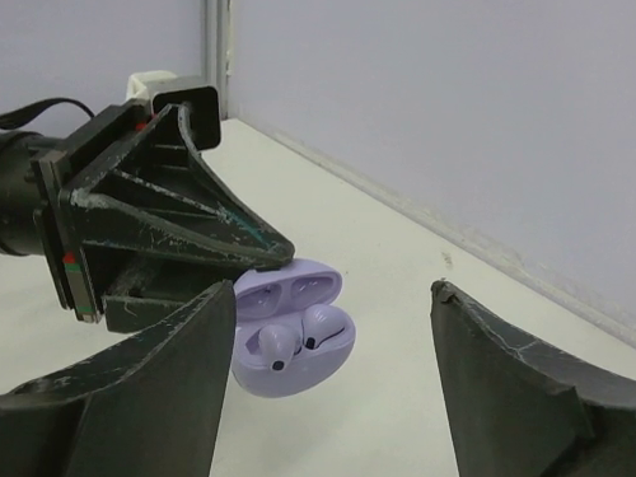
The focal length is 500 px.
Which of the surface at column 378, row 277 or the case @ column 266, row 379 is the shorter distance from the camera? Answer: the case @ column 266, row 379
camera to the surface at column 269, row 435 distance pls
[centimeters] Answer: approximately 36.5 cm
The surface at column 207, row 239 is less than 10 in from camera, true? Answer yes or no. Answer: yes
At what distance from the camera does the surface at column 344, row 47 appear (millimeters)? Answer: approximately 617 mm
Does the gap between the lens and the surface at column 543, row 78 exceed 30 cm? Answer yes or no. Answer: yes
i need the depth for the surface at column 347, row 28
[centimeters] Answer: approximately 60.3 cm
